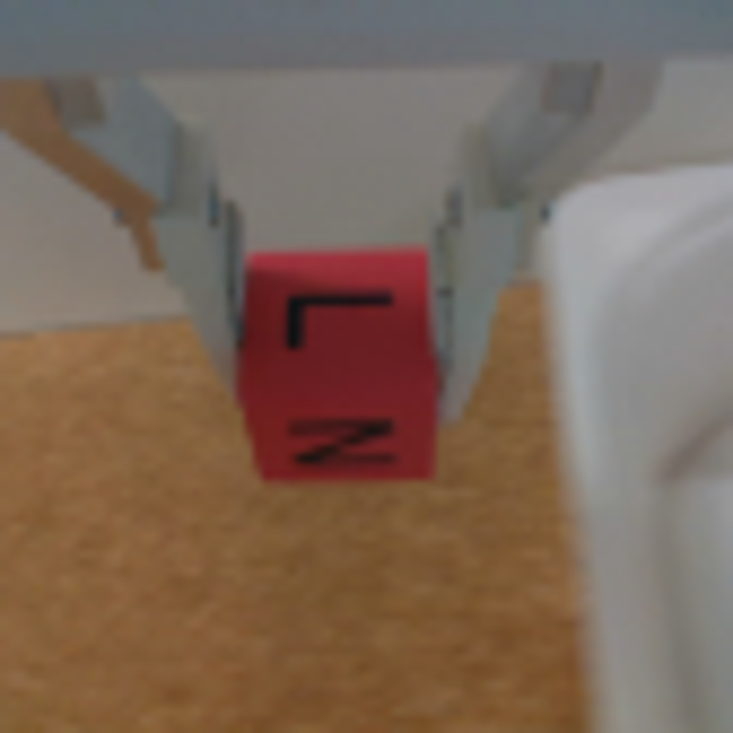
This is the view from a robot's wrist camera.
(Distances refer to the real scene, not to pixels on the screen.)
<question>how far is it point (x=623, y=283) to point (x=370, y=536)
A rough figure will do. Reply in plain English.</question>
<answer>A string stretched from point (x=623, y=283) to point (x=370, y=536) would measure 15 cm.</answer>
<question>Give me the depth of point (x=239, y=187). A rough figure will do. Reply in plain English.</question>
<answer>Point (x=239, y=187) is at a depth of 43 cm.</answer>
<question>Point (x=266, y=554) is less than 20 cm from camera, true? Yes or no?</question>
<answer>no</answer>
